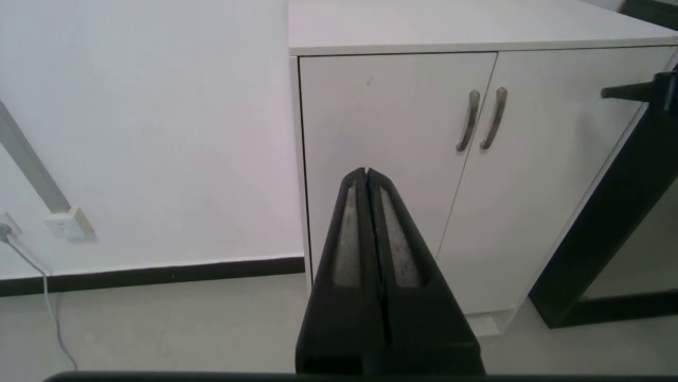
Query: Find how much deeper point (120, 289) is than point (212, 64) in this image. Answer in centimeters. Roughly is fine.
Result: ~36 centimetres
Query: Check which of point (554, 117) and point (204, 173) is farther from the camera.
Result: point (204, 173)
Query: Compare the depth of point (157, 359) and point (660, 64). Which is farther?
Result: point (157, 359)
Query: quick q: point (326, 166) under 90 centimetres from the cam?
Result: yes
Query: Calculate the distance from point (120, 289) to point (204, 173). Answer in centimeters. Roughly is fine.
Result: ~51 centimetres
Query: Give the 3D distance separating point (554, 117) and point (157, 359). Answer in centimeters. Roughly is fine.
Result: ~102 centimetres
